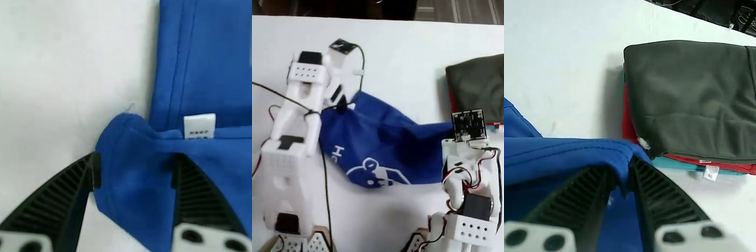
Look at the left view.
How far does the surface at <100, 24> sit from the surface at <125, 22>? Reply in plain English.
Close to 0.015 metres.
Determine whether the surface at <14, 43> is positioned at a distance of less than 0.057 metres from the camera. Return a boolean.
false
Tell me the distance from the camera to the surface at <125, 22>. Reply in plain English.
It's 0.139 metres away.
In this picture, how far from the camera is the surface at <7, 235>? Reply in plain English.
I'd estimate 0.073 metres.
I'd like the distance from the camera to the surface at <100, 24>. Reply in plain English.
Looks like 0.139 metres.
